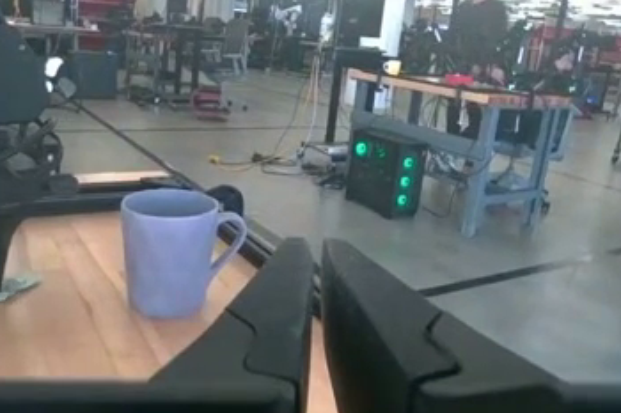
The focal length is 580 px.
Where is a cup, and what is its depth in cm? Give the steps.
Pixel: (157, 261)
Edge pixels: (183, 190), (183, 316)
Size in pixels = 316 - 190 = 126 px
Real size: about 12.0 cm
Depth = focal length * real size / size in pixels = 580 * 12.0 / 126 = 55.2 cm
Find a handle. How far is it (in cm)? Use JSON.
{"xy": [227, 218], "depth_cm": 55.1}
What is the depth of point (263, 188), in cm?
403.8
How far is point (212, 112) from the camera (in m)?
5.410
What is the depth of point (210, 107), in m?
5.466
